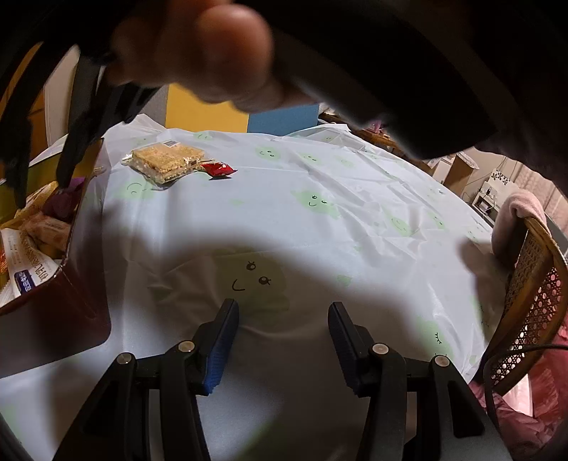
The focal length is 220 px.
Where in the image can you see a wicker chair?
(534, 294)

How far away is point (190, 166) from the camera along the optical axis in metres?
0.247

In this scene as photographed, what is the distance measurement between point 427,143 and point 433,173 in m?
1.947

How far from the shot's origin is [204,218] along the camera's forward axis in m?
0.186

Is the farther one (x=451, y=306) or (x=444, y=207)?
(x=444, y=207)

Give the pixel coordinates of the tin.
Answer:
[71, 284]

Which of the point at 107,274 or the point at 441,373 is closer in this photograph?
the point at 441,373

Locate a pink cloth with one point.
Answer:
[520, 209]

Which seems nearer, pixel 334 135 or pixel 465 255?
pixel 465 255

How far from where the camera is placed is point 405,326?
0.135m

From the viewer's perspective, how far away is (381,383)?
0.051 meters

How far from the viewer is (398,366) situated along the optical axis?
0.058 m

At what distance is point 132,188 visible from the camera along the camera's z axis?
7.75 inches

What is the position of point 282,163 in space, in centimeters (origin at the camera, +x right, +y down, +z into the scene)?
(-0.3, -10.8, 34.3)

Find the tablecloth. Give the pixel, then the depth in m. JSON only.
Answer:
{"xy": [356, 198], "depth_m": 0.301}

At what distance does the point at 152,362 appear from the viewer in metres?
0.061

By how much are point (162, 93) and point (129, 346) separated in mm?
1002

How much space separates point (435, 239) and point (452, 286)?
0.099m

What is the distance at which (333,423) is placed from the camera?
0.249ft

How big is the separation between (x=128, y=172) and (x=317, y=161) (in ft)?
1.069

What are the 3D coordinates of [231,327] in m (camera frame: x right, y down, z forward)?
(-0.025, 0.047, 0.096)
